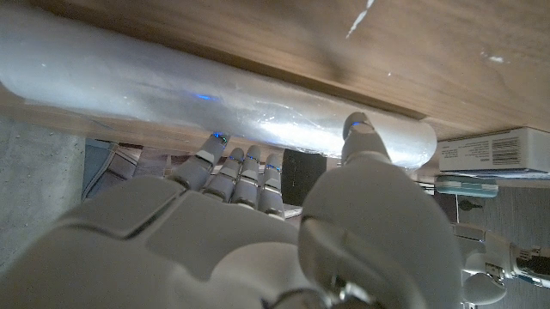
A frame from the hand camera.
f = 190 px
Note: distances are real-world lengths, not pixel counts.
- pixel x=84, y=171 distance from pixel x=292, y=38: 0.82 metres
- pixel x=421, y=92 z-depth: 0.15 metres
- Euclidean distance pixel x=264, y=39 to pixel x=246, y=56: 0.02 metres
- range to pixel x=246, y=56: 0.12 metres
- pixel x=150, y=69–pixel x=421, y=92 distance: 0.19 metres
